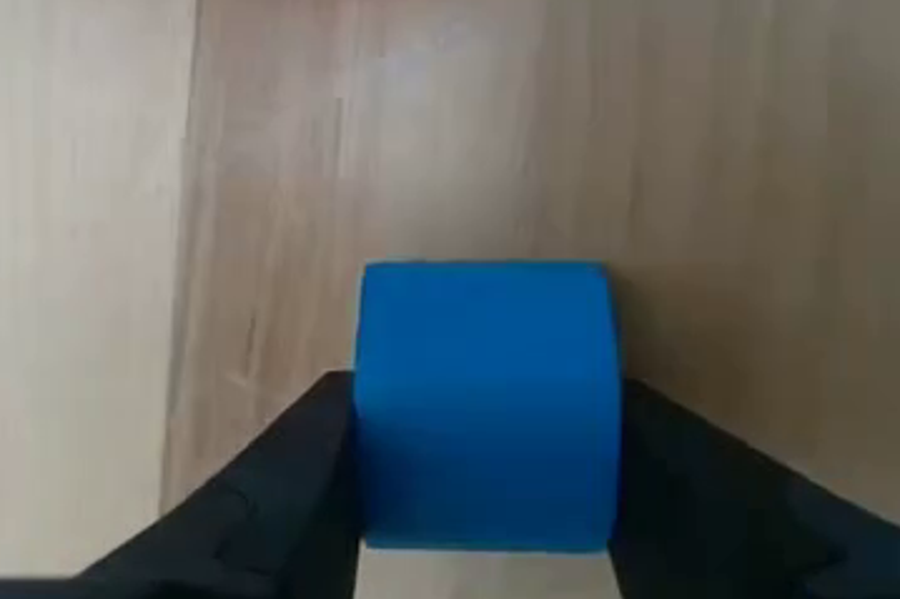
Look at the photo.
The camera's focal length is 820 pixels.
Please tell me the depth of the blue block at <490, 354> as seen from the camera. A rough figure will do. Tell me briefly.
Around 9 centimetres.
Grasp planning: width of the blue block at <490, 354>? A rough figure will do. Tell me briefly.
Roughly 3 centimetres.
